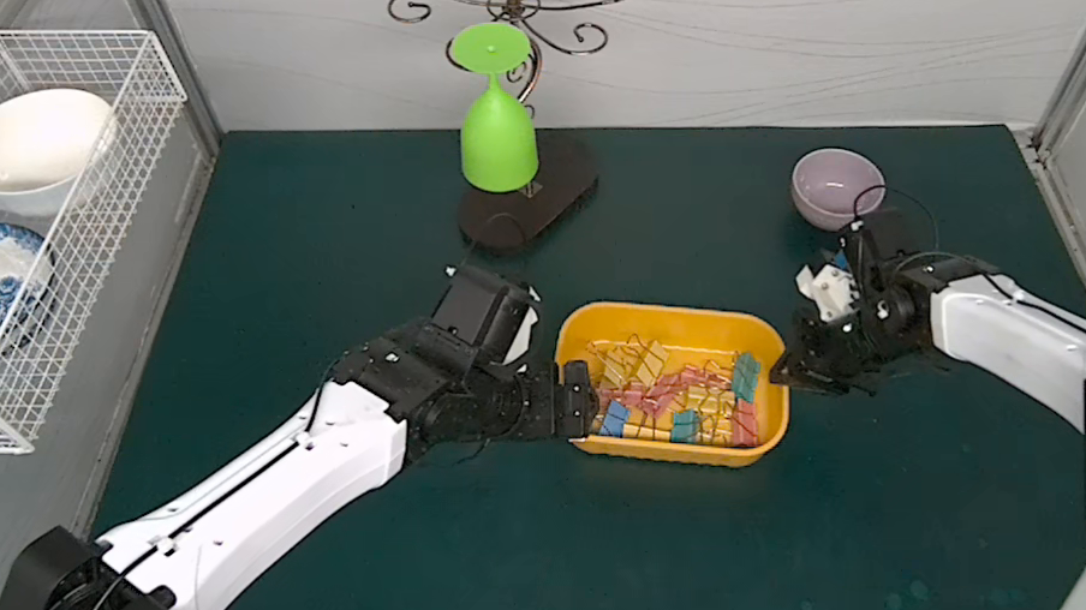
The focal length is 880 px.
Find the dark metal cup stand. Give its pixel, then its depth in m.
(568, 175), 1.183 m
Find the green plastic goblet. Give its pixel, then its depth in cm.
(500, 132), 91.4 cm
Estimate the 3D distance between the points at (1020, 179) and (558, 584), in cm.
83.0
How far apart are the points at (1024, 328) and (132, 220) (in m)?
0.698
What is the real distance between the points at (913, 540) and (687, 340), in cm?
30.8
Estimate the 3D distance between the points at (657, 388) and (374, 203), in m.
0.445
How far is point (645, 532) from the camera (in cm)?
90.9
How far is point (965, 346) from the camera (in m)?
0.665
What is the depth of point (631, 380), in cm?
97.0
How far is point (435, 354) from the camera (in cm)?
65.0
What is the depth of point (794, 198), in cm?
111.0
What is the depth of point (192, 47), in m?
1.137
